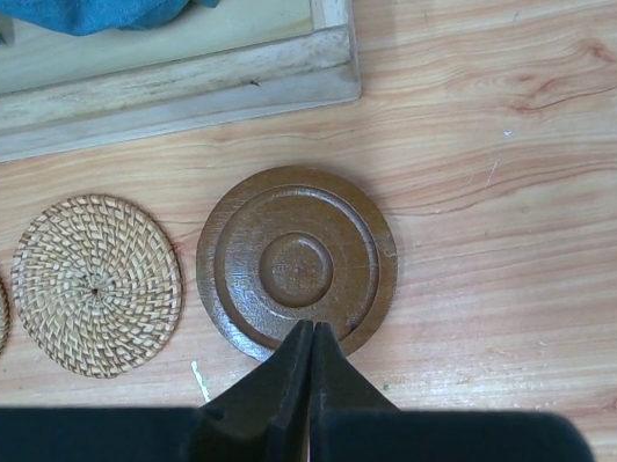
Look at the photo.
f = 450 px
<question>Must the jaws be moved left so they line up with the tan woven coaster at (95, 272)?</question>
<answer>Yes.</answer>
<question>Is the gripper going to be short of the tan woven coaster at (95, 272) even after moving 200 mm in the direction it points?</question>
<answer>No.</answer>
